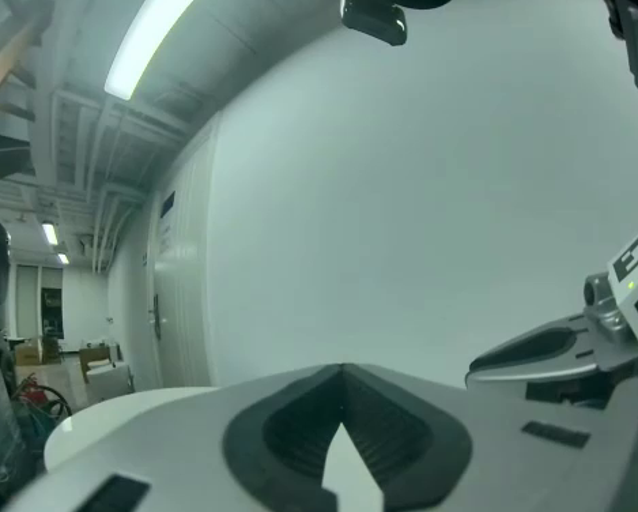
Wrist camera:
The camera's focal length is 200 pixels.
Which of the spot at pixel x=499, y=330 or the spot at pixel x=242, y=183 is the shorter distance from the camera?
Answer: the spot at pixel x=499, y=330
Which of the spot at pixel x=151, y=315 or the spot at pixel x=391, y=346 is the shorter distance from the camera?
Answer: the spot at pixel x=391, y=346
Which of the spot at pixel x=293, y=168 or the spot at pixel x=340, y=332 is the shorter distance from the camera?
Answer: the spot at pixel x=340, y=332
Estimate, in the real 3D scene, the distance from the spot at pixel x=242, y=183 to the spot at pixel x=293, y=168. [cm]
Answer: approx. 23.0 cm
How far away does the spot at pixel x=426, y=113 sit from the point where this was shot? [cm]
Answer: approx. 37.6 cm
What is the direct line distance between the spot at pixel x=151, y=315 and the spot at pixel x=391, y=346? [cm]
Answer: approx. 156.7 cm
